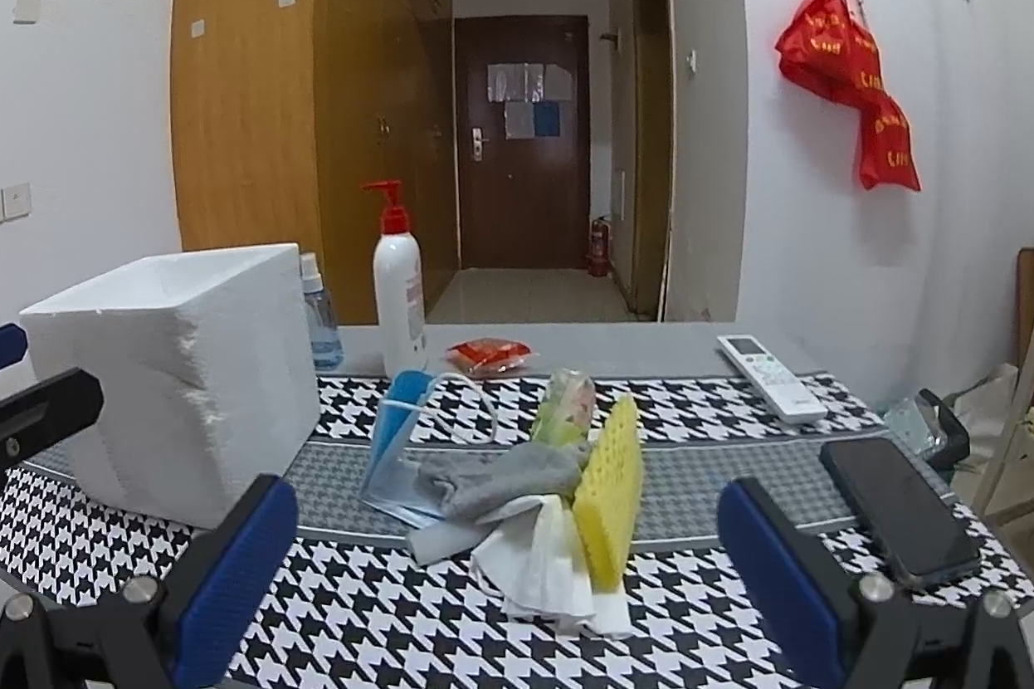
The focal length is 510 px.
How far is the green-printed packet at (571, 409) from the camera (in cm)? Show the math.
Real size ≈ 3.8 cm
Edges: (541, 403), (593, 414)
Size in pixels = √((593 - 541)² + (414 - 403)²) = 53 px
Depth = focal length × real size / size in pixels = 510 × 3.8 / 53 = 36.6 cm
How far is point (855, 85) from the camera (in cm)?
101.9
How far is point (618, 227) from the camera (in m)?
3.426
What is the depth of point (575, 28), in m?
3.389
